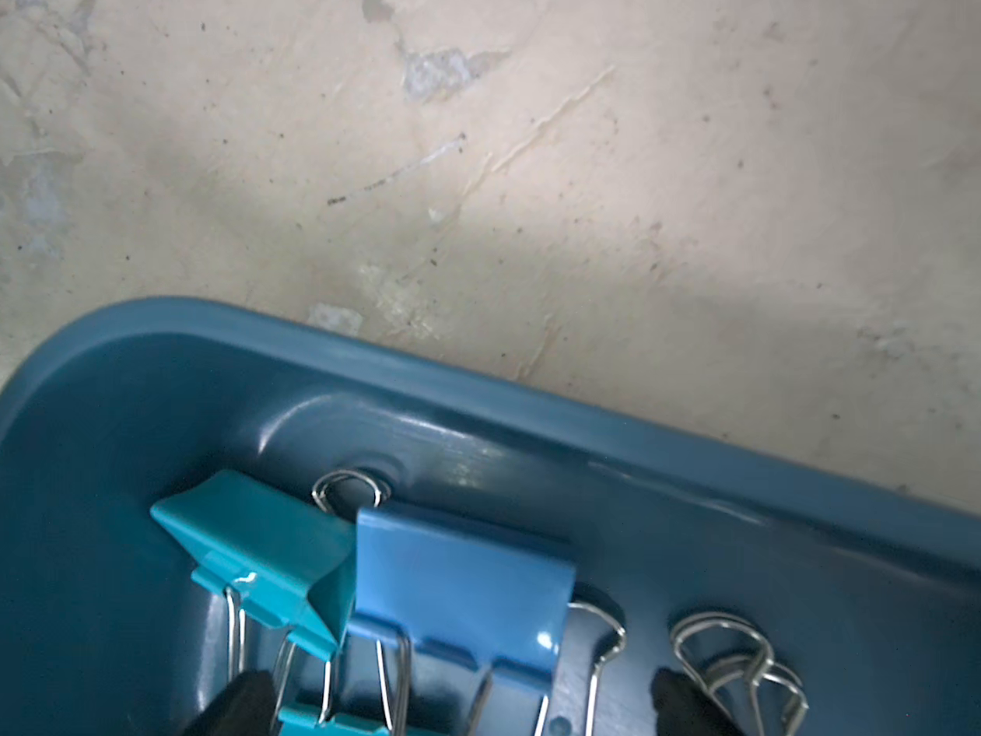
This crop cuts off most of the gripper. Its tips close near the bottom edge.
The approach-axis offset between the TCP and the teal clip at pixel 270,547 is 37 mm.
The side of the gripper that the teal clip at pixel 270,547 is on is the left.
